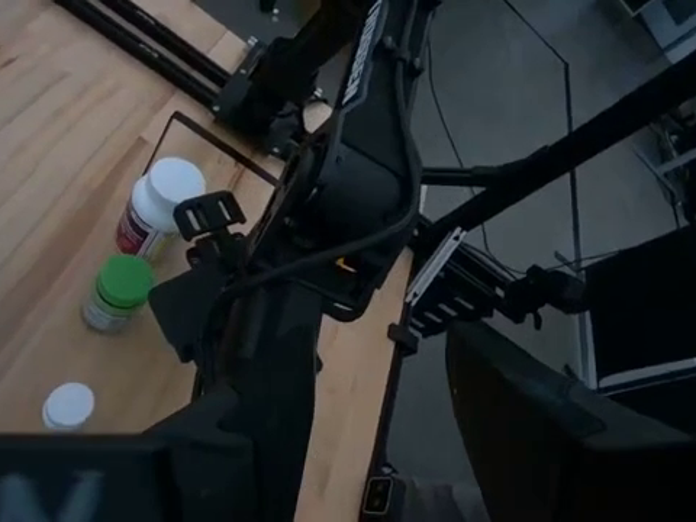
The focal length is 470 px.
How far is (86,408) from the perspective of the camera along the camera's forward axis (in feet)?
1.223

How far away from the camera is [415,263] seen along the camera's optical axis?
856 mm

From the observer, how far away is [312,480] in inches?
22.90

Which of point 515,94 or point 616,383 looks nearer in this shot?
point 616,383

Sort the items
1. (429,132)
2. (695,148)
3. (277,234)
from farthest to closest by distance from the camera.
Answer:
(695,148) > (429,132) > (277,234)

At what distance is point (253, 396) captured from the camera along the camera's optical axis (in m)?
0.068

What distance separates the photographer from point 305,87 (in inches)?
25.46

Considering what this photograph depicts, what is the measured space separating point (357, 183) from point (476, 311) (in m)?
0.748

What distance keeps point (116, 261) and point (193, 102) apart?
0.392 metres

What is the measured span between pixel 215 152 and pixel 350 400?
1.353ft

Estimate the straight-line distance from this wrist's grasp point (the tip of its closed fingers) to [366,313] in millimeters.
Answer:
637

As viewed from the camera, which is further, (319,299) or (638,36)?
(638,36)

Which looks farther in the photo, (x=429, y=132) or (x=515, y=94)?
(x=515, y=94)

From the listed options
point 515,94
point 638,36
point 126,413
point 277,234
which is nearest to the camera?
point 277,234

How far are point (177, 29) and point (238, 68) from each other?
112mm

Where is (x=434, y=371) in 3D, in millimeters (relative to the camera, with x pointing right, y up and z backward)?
(367, -473, -1999)

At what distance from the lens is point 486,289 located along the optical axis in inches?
36.65

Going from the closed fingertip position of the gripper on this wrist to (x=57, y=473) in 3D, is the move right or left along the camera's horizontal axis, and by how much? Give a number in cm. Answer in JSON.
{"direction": "left", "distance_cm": 3.0}

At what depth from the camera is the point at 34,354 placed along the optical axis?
0.426m

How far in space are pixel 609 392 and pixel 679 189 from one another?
3596 millimetres

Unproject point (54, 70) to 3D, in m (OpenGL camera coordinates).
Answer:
(-0.382, 0.248, -0.603)

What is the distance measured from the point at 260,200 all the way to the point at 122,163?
19.6 cm

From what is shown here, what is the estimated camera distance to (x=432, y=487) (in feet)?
4.188

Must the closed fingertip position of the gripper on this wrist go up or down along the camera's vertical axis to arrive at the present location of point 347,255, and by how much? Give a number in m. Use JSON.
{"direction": "up", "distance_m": 0.023}

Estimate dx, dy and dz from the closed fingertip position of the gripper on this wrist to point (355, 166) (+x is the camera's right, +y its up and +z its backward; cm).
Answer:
(-0.5, 7.1, -14.3)

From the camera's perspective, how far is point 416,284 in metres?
0.806

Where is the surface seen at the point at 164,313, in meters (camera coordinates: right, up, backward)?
(-0.132, -0.038, -0.335)
